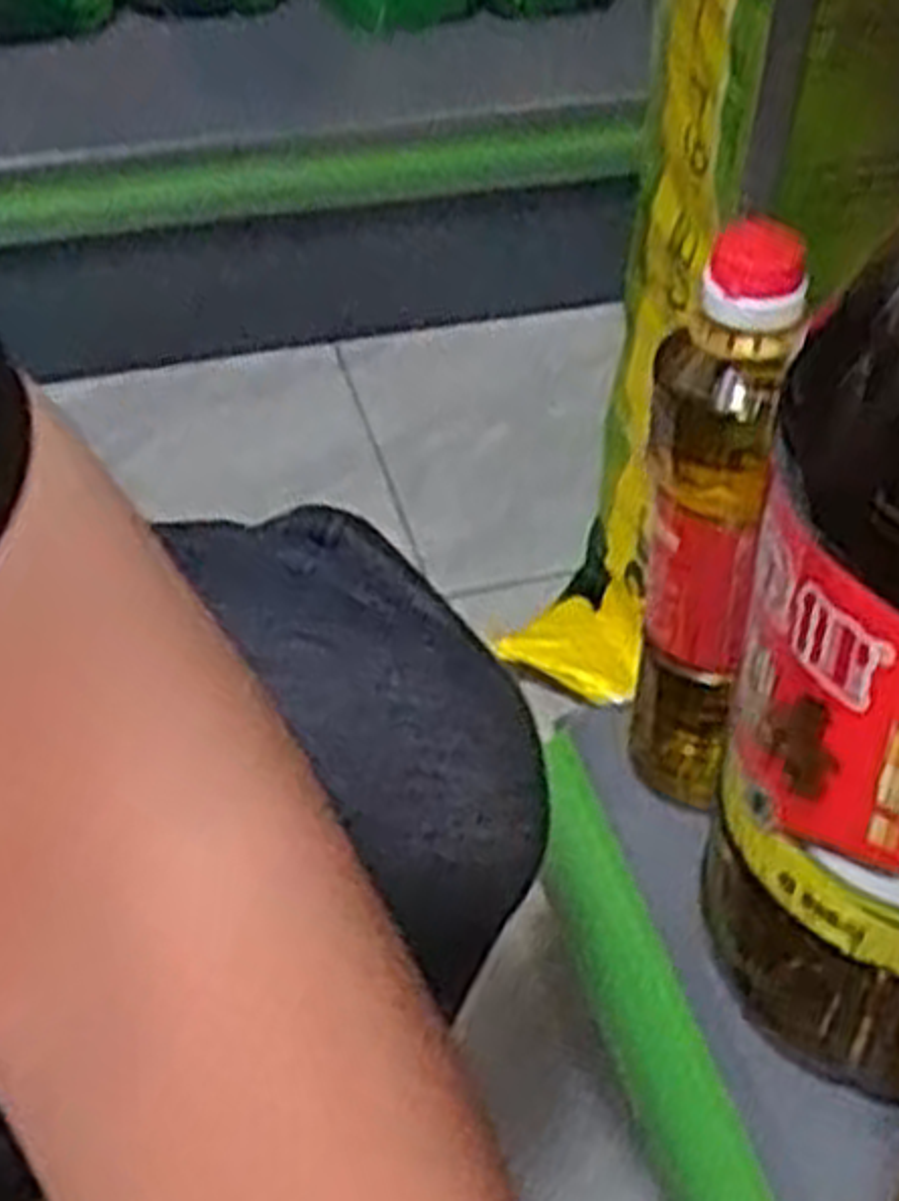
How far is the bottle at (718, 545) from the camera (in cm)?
57.8
